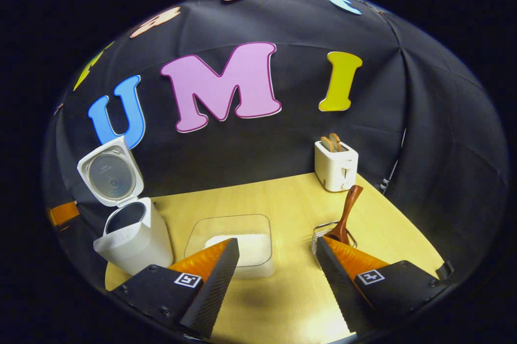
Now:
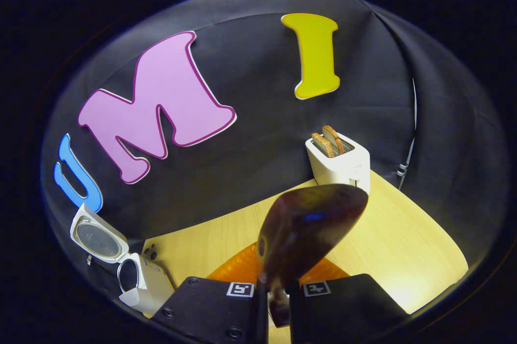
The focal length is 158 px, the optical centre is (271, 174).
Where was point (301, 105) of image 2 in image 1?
[320, 115]
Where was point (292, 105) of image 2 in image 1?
[314, 113]
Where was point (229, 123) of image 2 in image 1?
[274, 112]
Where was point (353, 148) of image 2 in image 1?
[347, 150]
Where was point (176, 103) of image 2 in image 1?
[248, 88]
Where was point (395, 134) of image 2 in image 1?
[383, 152]
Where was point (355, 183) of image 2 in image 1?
[345, 171]
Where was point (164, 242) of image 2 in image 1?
[168, 201]
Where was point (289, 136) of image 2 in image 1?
[305, 135]
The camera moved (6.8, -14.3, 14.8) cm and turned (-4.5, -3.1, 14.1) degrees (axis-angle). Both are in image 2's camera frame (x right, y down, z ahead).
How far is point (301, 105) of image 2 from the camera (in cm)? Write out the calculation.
Same point in image 1: (320, 115)
Lens distortion: too large to triangulate
Depth by eye ≈ 38.5 cm
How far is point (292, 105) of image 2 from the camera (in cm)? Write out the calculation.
Same point in image 1: (314, 113)
Lens distortion: too large to triangulate
Depth by eye ≈ 37.4 cm
